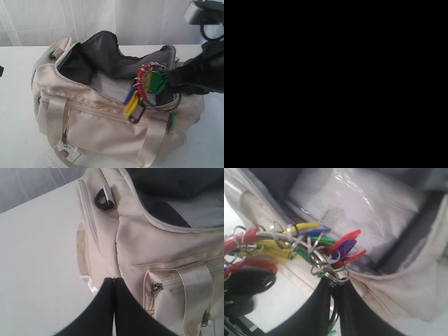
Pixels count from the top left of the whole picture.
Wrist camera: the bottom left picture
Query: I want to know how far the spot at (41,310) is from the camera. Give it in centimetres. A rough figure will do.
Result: 39 cm
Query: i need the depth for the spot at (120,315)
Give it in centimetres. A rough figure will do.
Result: 7 cm
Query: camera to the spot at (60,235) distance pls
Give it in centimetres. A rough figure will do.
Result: 50 cm
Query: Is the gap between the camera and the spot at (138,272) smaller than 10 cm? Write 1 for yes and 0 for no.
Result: 0
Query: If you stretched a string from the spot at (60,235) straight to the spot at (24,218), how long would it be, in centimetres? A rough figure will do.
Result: 17 cm
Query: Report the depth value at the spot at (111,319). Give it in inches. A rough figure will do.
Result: 3 in
